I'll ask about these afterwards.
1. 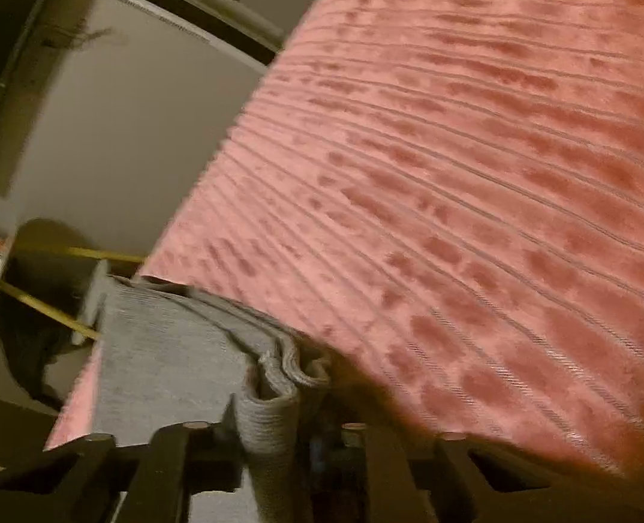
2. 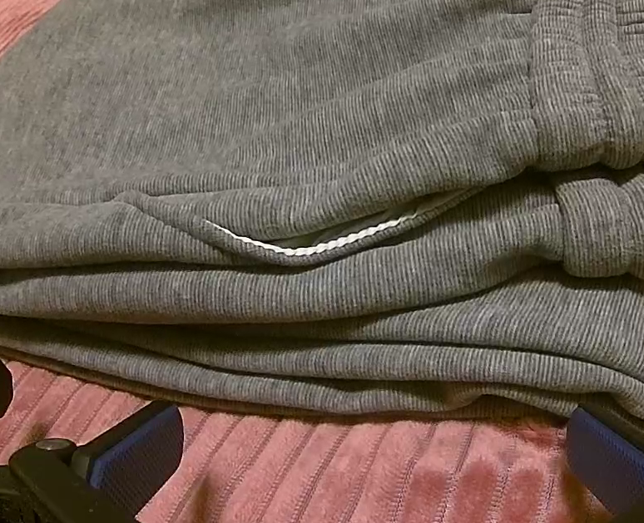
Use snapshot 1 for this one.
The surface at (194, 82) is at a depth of 1.62 meters.
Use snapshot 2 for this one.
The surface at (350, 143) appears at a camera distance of 0.17 meters.
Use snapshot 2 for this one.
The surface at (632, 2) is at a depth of 0.19 meters.
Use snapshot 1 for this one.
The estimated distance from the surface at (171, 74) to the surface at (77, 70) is 0.37 meters.
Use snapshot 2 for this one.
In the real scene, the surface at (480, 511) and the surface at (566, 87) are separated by 0.12 meters, point to point.
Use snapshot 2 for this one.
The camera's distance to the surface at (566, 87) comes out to 0.16 meters.
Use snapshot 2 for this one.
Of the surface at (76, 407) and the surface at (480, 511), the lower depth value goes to the surface at (480, 511).
